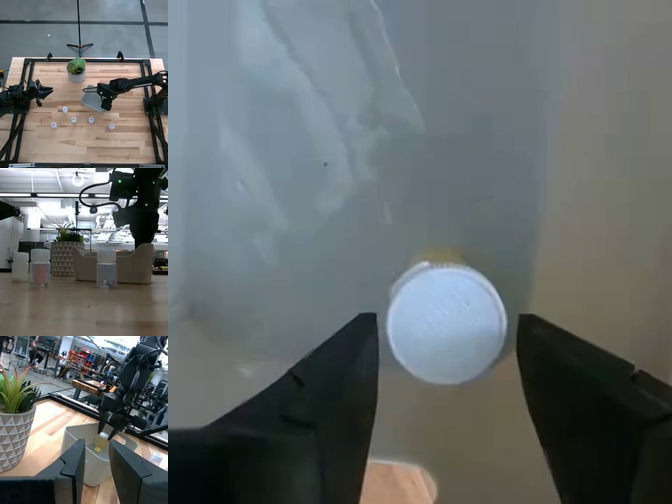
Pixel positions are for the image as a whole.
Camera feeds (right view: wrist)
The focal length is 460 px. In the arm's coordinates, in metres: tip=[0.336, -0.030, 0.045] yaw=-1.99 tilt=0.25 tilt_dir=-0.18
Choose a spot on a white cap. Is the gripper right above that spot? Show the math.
White cap: at (446, 322)
Spot straight below the gripper: (454, 331)
Error right in the picture ≈ -0.002 m
Error up in the picture ≈ 0.004 m
Picture right, in the arm's axes = (cos(yaw), sin(yaw)) = (cos(-1.99), sin(-1.99)) = (-0.407, -0.913)
Picture up, in the arm's axes = (-sin(yaw), cos(yaw)) = (0.913, -0.407)
Move = error right * picture right + error up * picture up = -0.002 * (-0.407, -0.913) + 0.004 * (0.913, -0.407) = (0.004, 0.000) m
New position = tip + move = (0.336, -0.030) + (0.004, 0.000) = (0.340, -0.030) m
Length of the move = sqrt(0.004^2 + 0.000^2) = 0.004 m
Lined up (within 0.02 m)? 0.004 < 0.02, so yes
